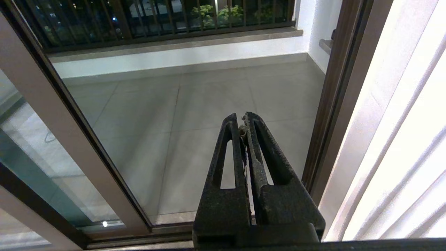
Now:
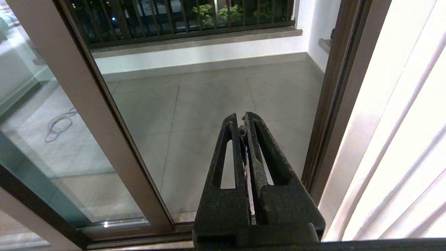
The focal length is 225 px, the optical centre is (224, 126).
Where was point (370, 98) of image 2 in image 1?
[370, 99]
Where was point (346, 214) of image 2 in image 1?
[347, 214]
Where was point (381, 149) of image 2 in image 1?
[381, 150]
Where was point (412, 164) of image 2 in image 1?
[412, 165]
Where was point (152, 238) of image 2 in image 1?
[152, 238]
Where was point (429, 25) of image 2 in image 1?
[430, 27]
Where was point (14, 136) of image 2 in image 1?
[15, 136]
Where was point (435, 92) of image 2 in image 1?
[436, 94]
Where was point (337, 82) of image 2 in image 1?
[338, 83]
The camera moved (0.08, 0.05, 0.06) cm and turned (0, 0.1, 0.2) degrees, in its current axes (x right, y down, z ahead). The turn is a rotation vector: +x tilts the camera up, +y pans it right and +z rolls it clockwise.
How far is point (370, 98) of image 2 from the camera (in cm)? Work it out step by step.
Match in image 1: (370, 99)
Lens distortion: small
Corrected for the turn = (370, 99) rotated by (0, -0.1, -0.2) degrees = (369, 99)
Shift in x = 369 − 370 = -1 px, too small to triangulate
Depth by eye ≈ 42.0 cm
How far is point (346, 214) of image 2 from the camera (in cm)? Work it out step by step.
Match in image 1: (347, 214)
Lens distortion: small
Corrected for the turn = (347, 214) rotated by (0, -0.1, -0.2) degrees = (347, 213)
Shift in x = 347 − 346 = 1 px, too small to triangulate
Depth by eye ≈ 60.4 cm
